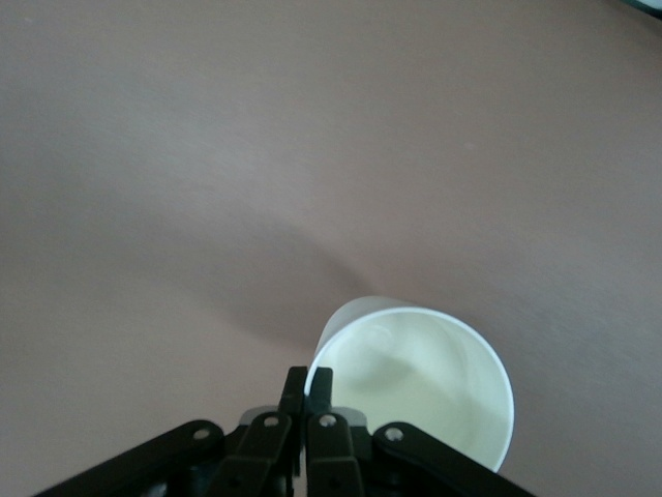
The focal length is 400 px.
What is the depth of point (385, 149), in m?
0.252
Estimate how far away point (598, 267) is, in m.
0.249
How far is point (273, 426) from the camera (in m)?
0.115
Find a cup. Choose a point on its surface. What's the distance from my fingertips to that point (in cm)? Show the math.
Where the fingertips would meet: pixel (309, 404), depth ≈ 16.4 cm
Cup: pixel (408, 362), depth ≈ 20.2 cm
Forward = object depth − fingertip depth = 20.2 − 16.4 = 3.8 cm
Right of the fingertips ≈ 4.8 cm
Down from the fingertips ≈ -0.7 cm
Total distance = √(forward² + right² + down²) = √(3.8² + 4.8² + (-0.7)²) = 6.2 cm
